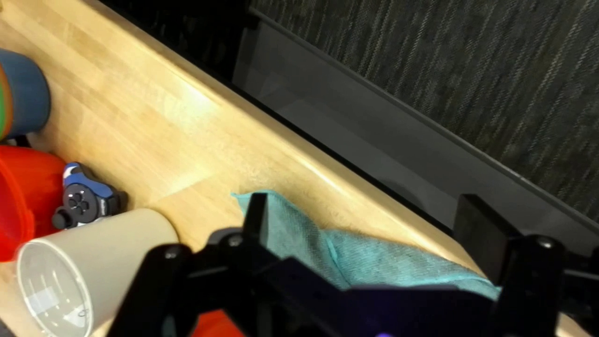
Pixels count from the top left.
whats closer to the camera the table at (x=140, y=117) or the point at (x=387, y=161)
Return JSON.
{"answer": "table at (x=140, y=117)"}
whats closer to the camera the point at (x=507, y=15) or the point at (x=421, y=222)
Return JSON.
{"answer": "point at (x=421, y=222)"}
whats closer to the camera the point at (x=497, y=238) or the point at (x=515, y=17)
Return JSON.
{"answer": "point at (x=497, y=238)"}
From where this photo was taken, how far away is the point at (x=486, y=40)? Answer in centimetres. Return JSON.
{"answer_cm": 109.9}
